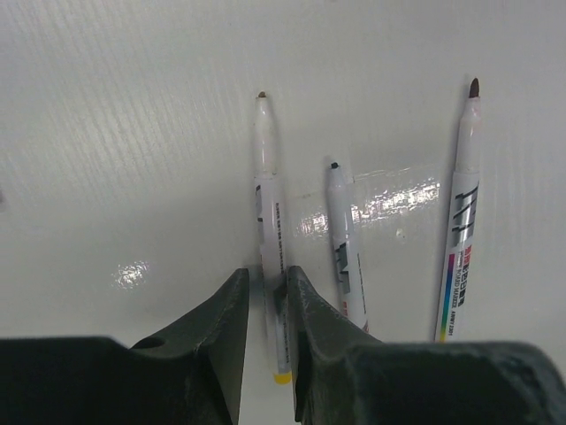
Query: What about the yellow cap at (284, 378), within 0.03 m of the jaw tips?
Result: No.
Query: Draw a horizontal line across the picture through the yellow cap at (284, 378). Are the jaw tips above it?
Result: Yes.
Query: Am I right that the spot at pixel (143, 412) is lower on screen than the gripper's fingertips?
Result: Yes.
